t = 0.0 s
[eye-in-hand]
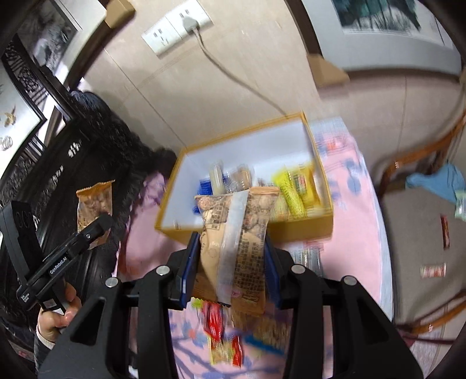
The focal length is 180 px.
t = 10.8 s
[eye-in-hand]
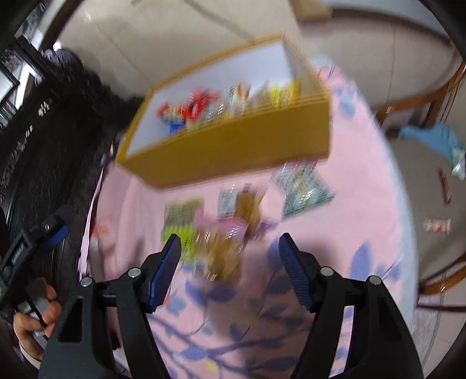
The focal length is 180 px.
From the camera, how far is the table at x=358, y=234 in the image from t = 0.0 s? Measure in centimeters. 26.0cm.
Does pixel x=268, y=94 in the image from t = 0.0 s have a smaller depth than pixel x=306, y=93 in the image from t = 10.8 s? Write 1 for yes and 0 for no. 0
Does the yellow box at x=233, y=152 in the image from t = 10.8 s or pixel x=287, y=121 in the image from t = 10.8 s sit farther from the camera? The yellow box at x=233, y=152 in the image from t = 10.8 s.
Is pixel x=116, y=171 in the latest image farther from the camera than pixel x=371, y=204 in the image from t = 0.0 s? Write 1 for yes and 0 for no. 1
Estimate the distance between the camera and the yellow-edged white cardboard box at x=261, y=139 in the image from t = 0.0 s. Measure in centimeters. 40.0cm.
